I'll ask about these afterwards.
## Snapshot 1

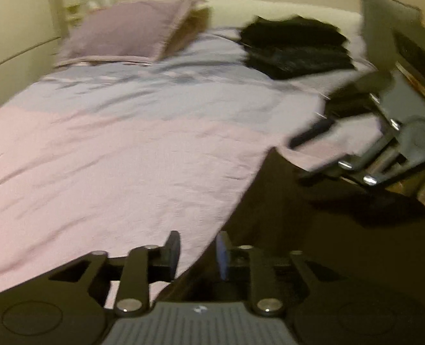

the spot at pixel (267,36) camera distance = 65 centimetres
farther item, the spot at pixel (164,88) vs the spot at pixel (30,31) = the spot at pixel (30,31)
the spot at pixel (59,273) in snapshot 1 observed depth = 7 centimetres
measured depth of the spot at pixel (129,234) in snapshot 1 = 26 centimetres
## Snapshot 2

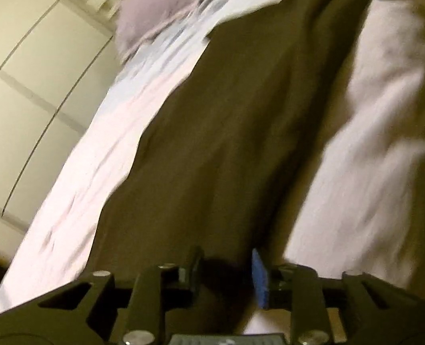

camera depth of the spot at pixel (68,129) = 203 centimetres
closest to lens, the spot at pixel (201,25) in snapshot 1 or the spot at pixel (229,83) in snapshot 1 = the spot at pixel (229,83) in snapshot 1
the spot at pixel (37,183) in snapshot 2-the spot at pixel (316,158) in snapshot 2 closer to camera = the spot at pixel (316,158) in snapshot 2
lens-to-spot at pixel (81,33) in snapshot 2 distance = 199 centimetres
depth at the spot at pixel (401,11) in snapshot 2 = 20 centimetres
